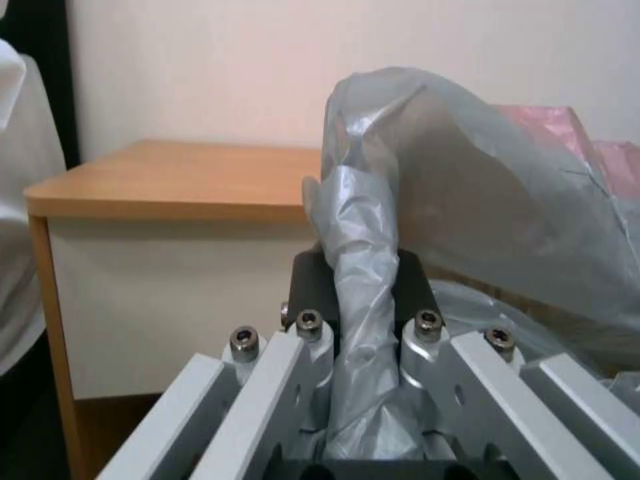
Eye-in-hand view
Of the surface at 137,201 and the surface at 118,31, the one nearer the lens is the surface at 137,201.
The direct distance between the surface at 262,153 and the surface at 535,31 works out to 600 mm.
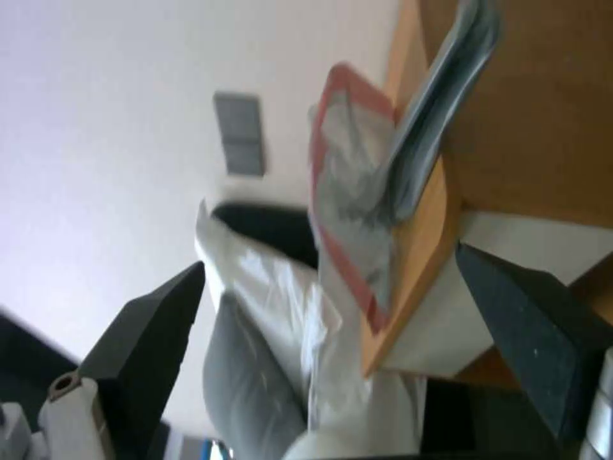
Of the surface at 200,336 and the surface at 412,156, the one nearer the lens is the surface at 412,156.
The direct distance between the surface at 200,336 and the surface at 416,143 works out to 1238 mm.
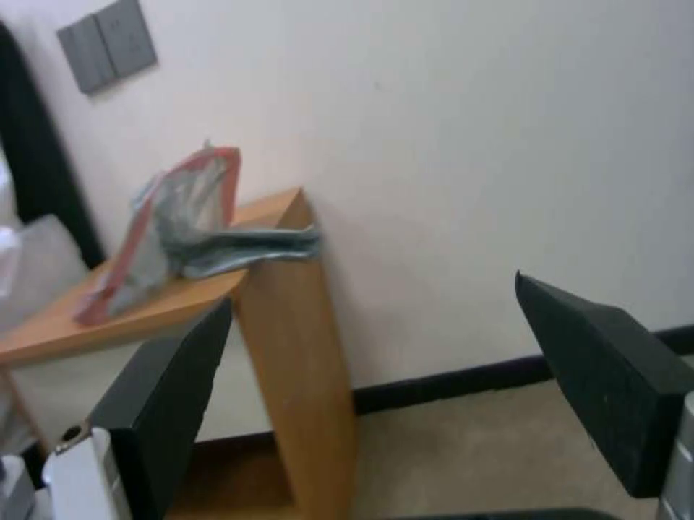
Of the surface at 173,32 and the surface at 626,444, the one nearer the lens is the surface at 626,444.
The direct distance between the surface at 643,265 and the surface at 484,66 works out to 432 mm.
